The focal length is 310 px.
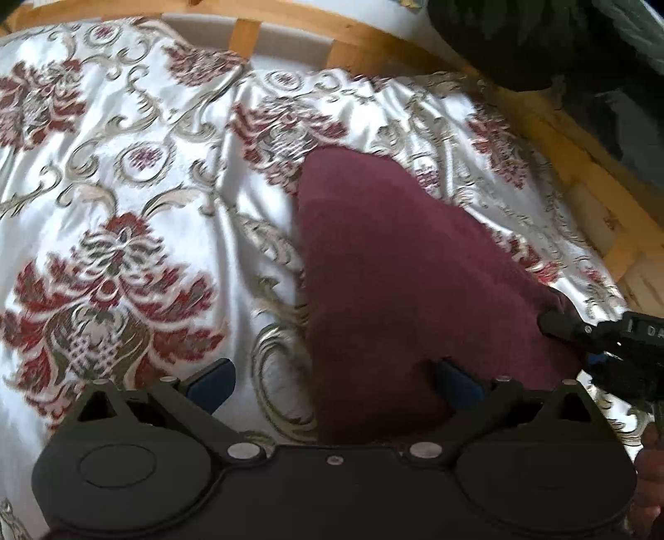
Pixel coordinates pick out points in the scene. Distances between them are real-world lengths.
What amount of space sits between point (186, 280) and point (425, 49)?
0.638m

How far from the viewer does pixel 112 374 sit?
135mm

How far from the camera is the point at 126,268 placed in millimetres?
183

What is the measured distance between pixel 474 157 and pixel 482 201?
0.087 m

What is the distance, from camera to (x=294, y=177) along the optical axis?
31.0 cm

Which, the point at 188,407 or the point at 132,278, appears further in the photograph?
the point at 132,278

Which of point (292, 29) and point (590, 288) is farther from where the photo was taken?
point (292, 29)

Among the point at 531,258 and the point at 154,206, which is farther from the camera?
the point at 531,258

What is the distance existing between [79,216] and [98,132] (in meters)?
0.137

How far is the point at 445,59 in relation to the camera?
512mm

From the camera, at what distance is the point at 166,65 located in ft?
1.088

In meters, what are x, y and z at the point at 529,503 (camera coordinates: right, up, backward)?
(0.035, -0.040, -0.038)

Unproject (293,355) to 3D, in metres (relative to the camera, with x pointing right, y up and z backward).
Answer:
(-0.026, -0.042, -0.185)

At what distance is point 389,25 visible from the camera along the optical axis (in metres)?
0.479

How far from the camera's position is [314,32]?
16.71 inches

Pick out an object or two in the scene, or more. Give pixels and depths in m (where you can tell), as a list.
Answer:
- patterned satin bedspread (124, 199): 0.215 m
- small maroon garment (398, 266)
- wooden bed rail (373, 37): 0.452 m

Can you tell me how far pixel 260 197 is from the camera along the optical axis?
27.0 cm

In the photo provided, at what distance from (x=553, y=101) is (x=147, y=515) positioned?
662mm
